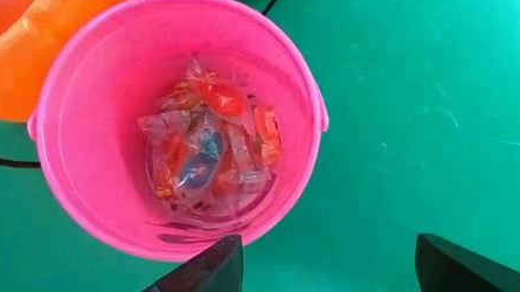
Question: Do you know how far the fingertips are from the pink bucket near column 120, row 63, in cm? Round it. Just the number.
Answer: 19

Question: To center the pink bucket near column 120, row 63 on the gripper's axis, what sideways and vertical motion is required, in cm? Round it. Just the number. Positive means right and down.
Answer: [-12, -5]

